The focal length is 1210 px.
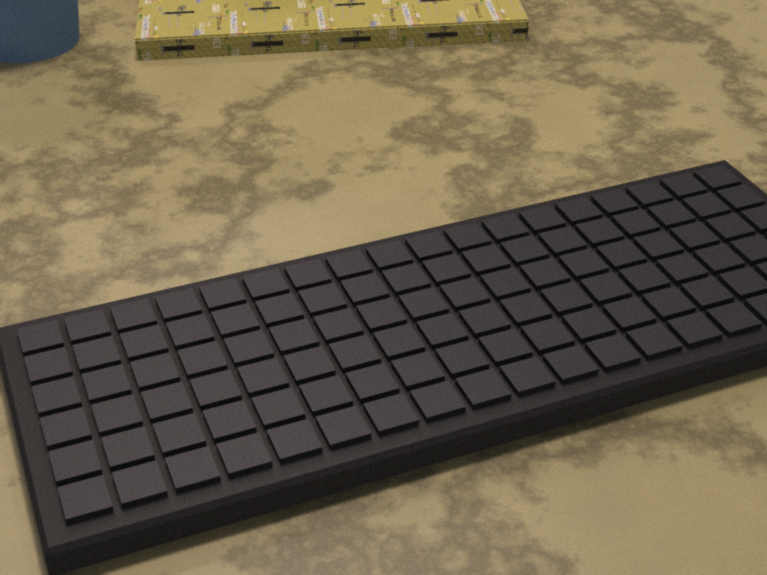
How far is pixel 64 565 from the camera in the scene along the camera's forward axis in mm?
407

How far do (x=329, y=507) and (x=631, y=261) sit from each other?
18.2 centimetres

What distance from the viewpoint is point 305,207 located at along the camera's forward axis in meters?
0.594

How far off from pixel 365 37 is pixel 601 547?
40.2cm

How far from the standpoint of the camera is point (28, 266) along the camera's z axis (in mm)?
555

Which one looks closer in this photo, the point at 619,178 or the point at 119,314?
the point at 119,314

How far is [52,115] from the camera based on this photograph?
669 millimetres

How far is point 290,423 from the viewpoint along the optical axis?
0.450 m

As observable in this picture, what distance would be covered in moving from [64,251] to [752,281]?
310 mm

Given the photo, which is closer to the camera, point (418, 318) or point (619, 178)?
point (418, 318)

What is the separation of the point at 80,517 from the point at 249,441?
6.5 cm

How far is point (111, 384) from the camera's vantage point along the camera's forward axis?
464 millimetres

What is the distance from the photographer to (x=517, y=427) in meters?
0.456

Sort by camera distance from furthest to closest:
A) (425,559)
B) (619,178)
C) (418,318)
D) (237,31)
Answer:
(237,31) > (619,178) > (418,318) > (425,559)

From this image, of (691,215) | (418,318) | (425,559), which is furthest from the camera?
(691,215)

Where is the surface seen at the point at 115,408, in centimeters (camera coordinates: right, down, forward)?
(-10.0, 4.5, 45.3)

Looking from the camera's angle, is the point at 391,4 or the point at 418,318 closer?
the point at 418,318

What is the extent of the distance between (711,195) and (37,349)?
12.31 inches

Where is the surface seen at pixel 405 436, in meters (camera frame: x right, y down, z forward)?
(0.008, 0.055, 0.445)

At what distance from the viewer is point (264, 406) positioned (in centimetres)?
45.3

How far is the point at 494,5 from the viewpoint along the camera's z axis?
75.2 centimetres

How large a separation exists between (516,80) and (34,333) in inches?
13.16

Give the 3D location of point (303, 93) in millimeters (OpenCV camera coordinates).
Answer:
(-45, -111, 689)
